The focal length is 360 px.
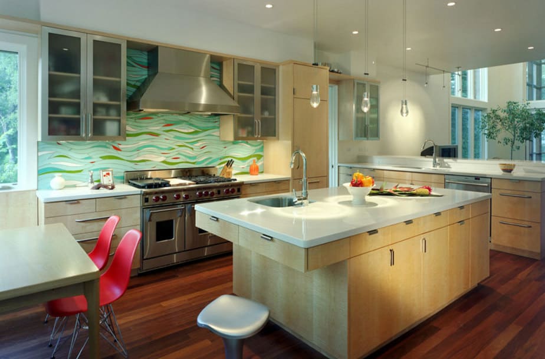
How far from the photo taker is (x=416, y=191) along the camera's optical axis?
324 centimetres

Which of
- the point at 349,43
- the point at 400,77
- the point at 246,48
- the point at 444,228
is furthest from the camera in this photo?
the point at 400,77

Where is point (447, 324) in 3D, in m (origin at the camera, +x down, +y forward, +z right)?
(1.08, 2.72, 1.31)

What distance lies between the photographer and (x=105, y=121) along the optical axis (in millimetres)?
3770

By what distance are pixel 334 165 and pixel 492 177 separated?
2640mm

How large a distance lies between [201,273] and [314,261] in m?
2.24

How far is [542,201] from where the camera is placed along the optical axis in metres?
4.18

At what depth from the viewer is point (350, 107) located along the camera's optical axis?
6184mm

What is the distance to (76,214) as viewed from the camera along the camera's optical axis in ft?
11.1

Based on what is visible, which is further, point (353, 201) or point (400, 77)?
point (400, 77)

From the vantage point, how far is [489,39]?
5734mm

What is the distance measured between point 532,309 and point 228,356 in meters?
2.64

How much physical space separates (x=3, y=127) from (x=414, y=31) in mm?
5341

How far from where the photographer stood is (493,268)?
3941mm

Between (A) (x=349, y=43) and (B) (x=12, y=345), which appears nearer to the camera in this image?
(B) (x=12, y=345)

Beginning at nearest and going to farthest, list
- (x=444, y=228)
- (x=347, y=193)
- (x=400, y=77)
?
(x=444, y=228), (x=347, y=193), (x=400, y=77)

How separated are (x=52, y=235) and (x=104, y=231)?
35 centimetres

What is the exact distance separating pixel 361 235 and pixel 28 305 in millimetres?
1707

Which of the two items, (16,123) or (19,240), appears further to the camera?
(16,123)

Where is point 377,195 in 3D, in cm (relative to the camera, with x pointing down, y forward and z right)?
(14, 326, 94)

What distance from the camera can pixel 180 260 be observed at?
4000mm

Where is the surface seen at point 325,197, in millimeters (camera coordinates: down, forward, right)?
(156, 3162, 458)

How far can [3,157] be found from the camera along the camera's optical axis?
3658 mm
